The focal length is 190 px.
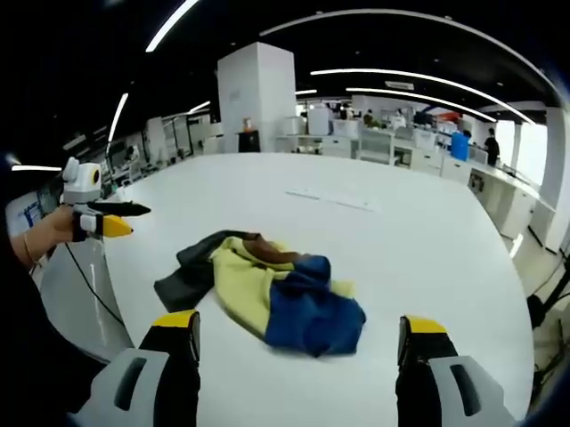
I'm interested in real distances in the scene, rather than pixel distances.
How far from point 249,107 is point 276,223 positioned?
9.470 feet

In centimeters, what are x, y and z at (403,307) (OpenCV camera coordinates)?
(15.1, 11.1, 21.4)

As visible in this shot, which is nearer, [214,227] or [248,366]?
[248,366]

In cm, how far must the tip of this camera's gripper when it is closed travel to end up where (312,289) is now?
10.4

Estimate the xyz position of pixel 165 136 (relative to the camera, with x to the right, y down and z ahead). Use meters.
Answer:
(-3.652, -2.580, 3.959)

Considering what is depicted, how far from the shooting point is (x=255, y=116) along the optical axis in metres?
2.531

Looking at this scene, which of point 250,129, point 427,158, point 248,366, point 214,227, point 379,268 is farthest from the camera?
point 250,129

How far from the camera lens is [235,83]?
240.9 centimetres

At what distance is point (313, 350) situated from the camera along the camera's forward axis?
0.183 m

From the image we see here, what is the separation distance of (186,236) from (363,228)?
42.2 centimetres

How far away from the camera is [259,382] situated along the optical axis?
0.155 metres

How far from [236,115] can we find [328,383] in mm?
3409

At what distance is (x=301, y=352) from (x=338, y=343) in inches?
1.76

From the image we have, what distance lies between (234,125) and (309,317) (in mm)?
3333

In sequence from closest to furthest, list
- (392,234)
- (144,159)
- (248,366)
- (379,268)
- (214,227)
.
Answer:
(248,366) → (379,268) → (392,234) → (214,227) → (144,159)

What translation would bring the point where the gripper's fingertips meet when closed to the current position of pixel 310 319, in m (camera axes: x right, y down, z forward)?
(0.007, 0.052, 0.072)

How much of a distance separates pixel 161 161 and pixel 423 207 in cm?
577.3

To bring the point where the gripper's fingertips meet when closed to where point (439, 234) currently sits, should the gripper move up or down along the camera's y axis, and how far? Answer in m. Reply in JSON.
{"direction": "up", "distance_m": 0.039}

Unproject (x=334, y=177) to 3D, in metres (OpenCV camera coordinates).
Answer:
(0.155, -0.193, 0.698)

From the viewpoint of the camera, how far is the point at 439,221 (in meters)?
0.399

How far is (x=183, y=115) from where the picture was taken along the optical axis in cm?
414.0

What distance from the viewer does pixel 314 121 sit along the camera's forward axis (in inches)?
87.10

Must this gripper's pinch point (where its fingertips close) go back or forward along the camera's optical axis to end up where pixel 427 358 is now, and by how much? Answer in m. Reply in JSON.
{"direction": "back", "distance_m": 0.078}

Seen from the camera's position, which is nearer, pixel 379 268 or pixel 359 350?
pixel 359 350

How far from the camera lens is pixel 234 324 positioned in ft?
0.728

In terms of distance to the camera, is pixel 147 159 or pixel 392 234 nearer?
pixel 392 234

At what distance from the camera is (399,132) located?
9.598ft
